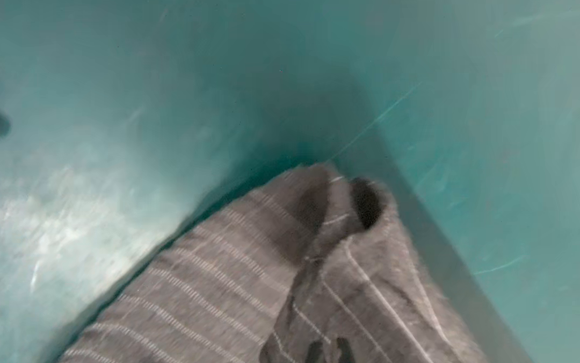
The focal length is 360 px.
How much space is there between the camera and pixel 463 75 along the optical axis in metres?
0.141

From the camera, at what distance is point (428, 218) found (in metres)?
0.156

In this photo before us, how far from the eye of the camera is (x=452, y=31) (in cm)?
13.5

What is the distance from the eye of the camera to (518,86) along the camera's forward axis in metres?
0.147

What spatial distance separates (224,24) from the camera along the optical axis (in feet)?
0.396

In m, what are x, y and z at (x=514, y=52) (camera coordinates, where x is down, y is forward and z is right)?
(-0.051, 0.142, 0.096)

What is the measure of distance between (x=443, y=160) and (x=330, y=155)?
0.169ft

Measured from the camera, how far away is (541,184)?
0.163 meters

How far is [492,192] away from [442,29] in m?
0.074

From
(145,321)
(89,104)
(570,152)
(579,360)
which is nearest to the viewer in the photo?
(89,104)

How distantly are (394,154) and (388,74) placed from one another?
0.099 ft

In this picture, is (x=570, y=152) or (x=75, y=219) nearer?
(x=75, y=219)

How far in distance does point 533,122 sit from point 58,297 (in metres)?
0.202

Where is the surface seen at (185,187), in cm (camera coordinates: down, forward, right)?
(0.2, 13.3, -3.6)

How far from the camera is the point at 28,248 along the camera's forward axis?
12.9 centimetres

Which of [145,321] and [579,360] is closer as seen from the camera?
[145,321]

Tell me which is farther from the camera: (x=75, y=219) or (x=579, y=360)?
(x=579, y=360)

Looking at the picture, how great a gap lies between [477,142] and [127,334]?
0.157 m

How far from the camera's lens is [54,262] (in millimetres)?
132

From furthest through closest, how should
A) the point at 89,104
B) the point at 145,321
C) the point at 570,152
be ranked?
the point at 570,152, the point at 145,321, the point at 89,104

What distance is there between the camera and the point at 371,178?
14.5 centimetres

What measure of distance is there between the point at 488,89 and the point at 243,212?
4.43 inches

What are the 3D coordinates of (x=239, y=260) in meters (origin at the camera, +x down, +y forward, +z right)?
(0.028, 0.141, -0.018)
